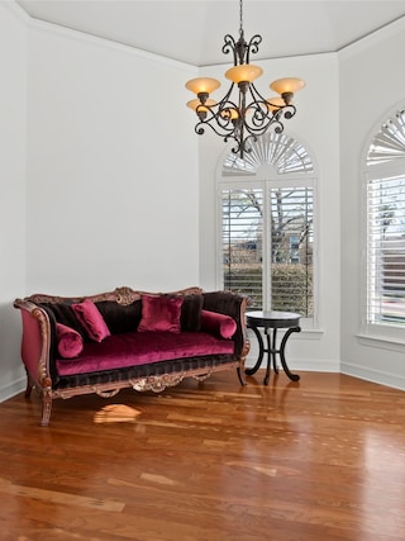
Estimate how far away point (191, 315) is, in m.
4.20
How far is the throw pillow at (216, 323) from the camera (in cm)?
398.3
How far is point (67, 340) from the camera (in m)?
3.11
